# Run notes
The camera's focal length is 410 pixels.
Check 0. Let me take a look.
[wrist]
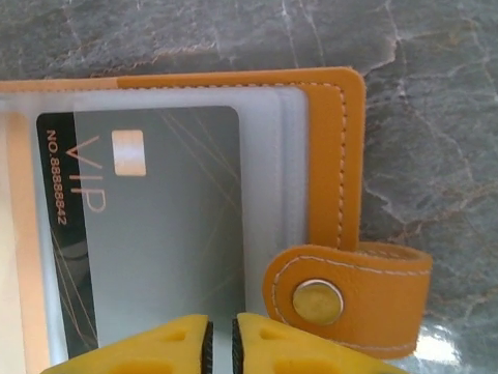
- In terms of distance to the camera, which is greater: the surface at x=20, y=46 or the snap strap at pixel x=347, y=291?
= surface at x=20, y=46
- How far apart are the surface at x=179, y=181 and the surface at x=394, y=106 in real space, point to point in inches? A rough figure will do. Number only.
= 2
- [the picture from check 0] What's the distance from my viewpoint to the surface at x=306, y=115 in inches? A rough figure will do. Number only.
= 3
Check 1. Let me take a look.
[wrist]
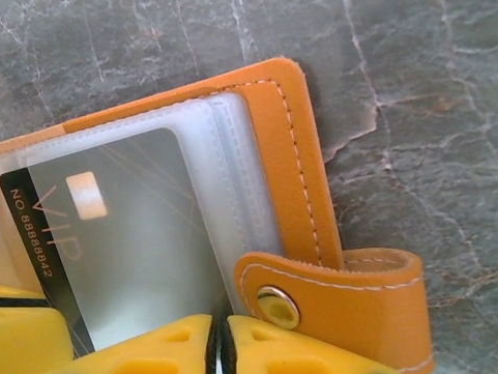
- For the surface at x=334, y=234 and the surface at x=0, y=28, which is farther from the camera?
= surface at x=0, y=28
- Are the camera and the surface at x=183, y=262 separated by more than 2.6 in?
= yes
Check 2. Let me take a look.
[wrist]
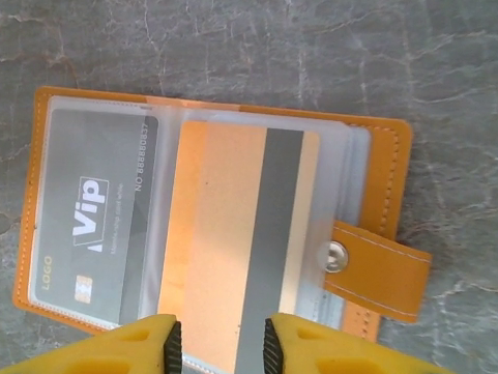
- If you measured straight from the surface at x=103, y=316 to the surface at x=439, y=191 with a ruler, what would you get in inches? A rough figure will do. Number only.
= 5
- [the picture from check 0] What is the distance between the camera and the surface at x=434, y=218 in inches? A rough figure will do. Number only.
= 4
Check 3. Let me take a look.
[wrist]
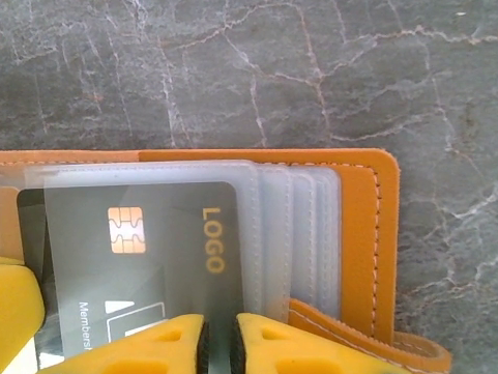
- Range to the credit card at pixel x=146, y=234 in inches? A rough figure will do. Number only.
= 3
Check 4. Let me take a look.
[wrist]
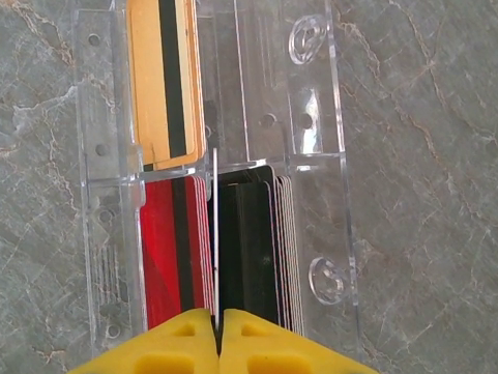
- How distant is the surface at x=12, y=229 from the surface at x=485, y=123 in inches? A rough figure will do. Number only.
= 12
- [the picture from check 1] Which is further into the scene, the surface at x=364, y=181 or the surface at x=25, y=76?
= surface at x=25, y=76
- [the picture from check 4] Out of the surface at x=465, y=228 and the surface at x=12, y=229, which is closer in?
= surface at x=12, y=229
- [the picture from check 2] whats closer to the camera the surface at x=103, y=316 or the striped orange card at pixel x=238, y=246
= striped orange card at pixel x=238, y=246
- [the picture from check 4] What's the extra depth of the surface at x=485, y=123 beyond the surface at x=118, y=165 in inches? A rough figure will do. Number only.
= 3
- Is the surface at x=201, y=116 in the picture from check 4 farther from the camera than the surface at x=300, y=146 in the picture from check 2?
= yes
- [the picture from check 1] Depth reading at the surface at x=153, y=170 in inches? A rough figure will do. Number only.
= 3
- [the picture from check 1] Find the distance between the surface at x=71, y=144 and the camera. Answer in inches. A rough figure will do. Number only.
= 3
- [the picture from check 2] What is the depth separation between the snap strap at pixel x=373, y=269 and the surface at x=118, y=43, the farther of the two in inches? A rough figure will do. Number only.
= 2
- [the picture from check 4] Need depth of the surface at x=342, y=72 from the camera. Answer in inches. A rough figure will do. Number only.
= 10
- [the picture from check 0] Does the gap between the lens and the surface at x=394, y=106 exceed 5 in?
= no
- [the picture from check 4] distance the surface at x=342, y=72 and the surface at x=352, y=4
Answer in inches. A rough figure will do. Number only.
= 2
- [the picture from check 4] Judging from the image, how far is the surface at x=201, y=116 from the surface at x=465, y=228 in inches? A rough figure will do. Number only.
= 9
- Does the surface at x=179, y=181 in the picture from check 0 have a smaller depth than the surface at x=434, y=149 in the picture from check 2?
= yes
